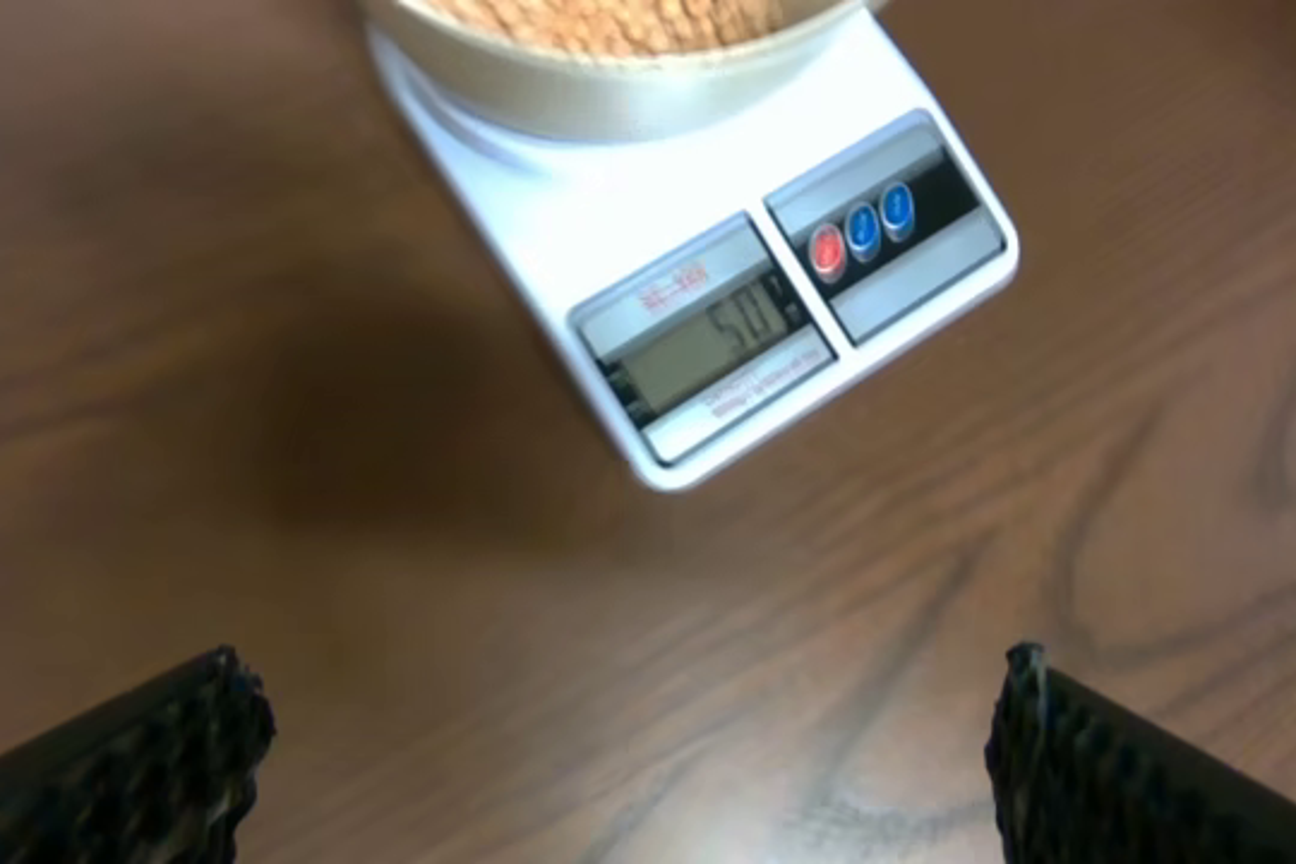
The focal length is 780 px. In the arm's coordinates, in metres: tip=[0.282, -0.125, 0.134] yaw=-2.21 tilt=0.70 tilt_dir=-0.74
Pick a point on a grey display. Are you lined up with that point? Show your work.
Grey display: pixel (718, 342)
Spot straight below the gripper: (591, 657)
Error right in the image ≈ 0.036 m
Error up in the image ≈ 0.094 m
Image right, in the arm's axes = (cos(yaw), sin(yaw)) = (cos(-2.21), sin(-2.21)) = (-0.597, -0.803)
Image up, in the arm's axes = (-sin(yaw), cos(yaw)) = (0.803, -0.597)
Move = error right × image right + error up × image up = 0.036 × (-0.597, -0.803) + 0.094 × (0.803, -0.597) = (0.054, -0.085) m
Goal = tip + move = (0.282, -0.125) + (0.054, -0.085) = (0.336, -0.210) m
Distance to move = √(0.054² + (-0.085)²) = 0.101 m
Lined up (within 0.02 m)? 0.101 ≥ 0.02, so no
